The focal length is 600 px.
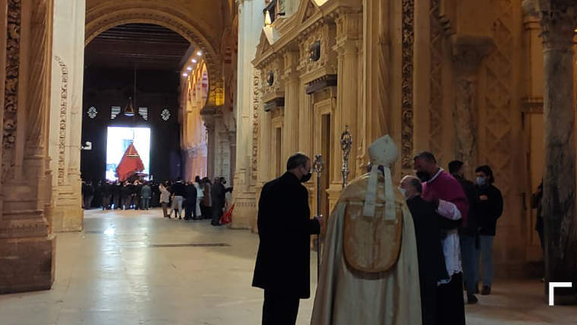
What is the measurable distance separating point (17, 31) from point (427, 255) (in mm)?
5808

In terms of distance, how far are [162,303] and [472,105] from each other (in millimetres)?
5566

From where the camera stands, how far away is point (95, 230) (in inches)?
656

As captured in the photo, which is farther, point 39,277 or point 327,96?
point 327,96

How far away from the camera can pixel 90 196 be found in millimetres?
30751

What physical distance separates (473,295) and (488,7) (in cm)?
450

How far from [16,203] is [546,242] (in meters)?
6.57

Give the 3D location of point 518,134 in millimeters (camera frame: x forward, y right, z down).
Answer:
(9610, 3599, -427)

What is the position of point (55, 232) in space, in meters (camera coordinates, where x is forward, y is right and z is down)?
(16.13, -6.31, 1.88)

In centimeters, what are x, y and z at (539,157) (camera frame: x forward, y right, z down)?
(957, 391, -7)

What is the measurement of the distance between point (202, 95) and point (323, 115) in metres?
20.2

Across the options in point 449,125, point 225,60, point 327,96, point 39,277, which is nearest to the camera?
point 39,277

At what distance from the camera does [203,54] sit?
2692 cm

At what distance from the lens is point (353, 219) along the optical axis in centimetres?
429

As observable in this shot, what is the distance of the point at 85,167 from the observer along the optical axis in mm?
38877

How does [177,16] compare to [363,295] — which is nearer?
[363,295]

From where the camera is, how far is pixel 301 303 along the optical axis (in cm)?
692

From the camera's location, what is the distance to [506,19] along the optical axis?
9.68 metres

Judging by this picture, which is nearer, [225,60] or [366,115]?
[366,115]

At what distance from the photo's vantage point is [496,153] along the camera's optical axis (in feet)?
31.2

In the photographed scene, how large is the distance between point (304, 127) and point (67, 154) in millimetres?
7454

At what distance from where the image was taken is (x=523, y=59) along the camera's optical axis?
9727mm

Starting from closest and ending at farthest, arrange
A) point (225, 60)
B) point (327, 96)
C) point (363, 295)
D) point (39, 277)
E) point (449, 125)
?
point (363, 295) → point (39, 277) → point (449, 125) → point (327, 96) → point (225, 60)
